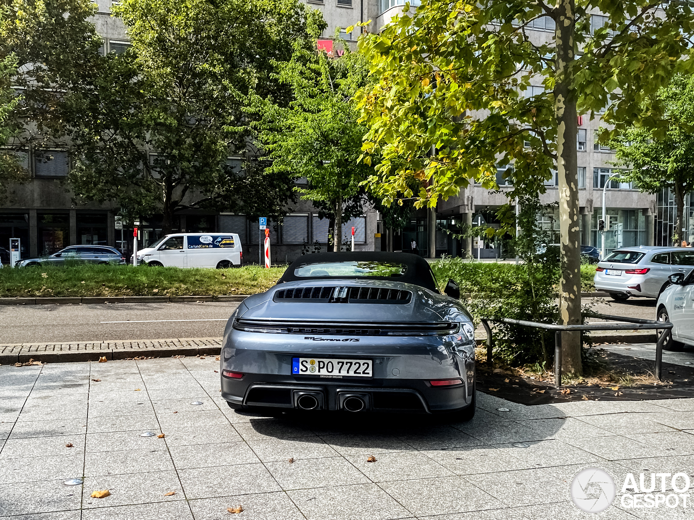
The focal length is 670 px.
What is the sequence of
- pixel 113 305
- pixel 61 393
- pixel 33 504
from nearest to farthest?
pixel 33 504 < pixel 61 393 < pixel 113 305

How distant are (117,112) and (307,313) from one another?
32158 millimetres

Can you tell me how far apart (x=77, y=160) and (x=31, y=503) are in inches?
1314

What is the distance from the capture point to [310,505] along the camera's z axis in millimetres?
3424

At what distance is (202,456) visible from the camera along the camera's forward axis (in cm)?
426

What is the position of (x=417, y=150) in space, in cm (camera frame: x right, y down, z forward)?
(84, -130, 795)

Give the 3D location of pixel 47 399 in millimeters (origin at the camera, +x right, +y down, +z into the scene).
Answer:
(-2626, 1221, 5852)

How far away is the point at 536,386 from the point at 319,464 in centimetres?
316

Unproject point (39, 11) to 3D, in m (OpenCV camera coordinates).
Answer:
(-14.39, -11.61, 31.25)

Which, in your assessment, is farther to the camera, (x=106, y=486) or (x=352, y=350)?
(x=352, y=350)

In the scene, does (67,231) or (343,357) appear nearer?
(343,357)

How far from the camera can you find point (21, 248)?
39625 millimetres

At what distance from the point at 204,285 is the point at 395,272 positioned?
44.7 feet

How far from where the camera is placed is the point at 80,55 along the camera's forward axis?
3303 centimetres

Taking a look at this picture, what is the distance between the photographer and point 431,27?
24.0 ft

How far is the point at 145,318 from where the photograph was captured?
43.6 ft

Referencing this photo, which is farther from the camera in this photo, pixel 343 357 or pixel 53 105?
pixel 53 105

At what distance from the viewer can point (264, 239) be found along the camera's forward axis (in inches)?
1828

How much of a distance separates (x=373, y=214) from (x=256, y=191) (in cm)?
1431

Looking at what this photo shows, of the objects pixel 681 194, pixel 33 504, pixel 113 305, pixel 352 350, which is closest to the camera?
pixel 33 504

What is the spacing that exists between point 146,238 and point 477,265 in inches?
1469

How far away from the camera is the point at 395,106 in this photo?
770 centimetres

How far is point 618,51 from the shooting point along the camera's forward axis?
6.61m
